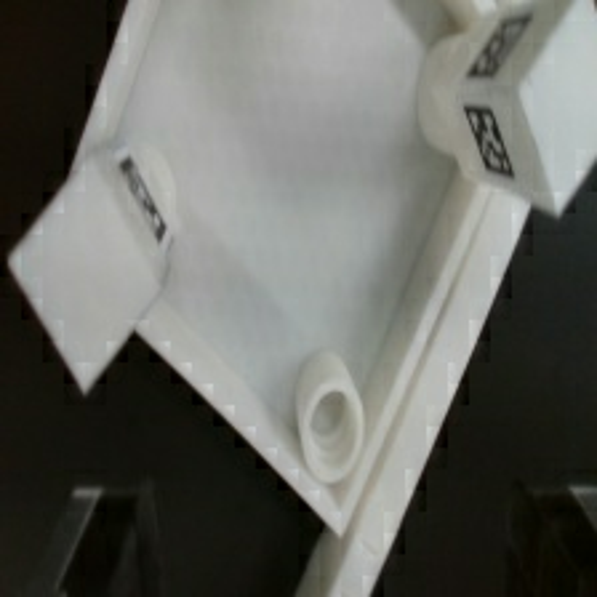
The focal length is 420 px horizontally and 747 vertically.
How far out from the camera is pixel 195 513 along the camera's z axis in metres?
0.242

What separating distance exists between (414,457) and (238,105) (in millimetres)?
140

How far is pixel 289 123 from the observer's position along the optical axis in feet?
0.723

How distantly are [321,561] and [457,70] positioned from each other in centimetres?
16.9

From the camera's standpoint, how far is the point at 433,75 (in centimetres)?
21.6

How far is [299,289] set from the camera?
0.234 metres

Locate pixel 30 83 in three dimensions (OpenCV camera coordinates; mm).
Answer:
(-127, -55, 197)

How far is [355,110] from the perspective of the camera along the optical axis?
0.739 feet

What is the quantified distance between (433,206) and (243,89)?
0.112 metres

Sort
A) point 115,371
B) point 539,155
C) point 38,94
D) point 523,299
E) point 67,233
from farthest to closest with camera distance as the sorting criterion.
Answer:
point 523,299
point 115,371
point 38,94
point 539,155
point 67,233

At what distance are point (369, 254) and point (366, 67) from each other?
57 millimetres

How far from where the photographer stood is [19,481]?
221mm

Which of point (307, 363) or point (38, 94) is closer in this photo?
point (38, 94)

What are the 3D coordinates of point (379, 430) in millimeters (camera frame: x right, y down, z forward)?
(41, 41, 225)

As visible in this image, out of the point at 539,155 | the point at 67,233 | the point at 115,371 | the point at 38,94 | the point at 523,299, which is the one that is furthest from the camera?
the point at 523,299

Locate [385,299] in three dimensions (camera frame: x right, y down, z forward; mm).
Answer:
(48, 2, 244)

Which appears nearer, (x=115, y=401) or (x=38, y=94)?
(x=38, y=94)

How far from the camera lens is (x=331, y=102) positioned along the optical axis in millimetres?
222

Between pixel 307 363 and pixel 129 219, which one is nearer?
pixel 129 219

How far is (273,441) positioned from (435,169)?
124 mm

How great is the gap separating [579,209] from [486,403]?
88 millimetres

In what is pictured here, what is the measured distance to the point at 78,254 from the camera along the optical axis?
12.2 centimetres

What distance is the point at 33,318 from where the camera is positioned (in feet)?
0.694
